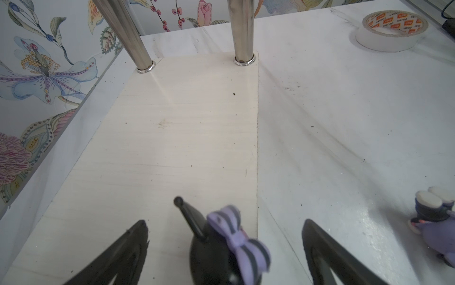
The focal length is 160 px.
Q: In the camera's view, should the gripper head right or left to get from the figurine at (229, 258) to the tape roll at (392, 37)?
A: right
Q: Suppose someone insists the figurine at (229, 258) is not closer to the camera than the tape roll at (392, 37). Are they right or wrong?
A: wrong
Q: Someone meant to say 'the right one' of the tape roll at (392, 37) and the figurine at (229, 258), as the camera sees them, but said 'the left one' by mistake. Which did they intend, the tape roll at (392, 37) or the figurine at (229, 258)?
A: the tape roll
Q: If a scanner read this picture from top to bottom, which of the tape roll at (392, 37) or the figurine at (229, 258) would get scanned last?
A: the figurine
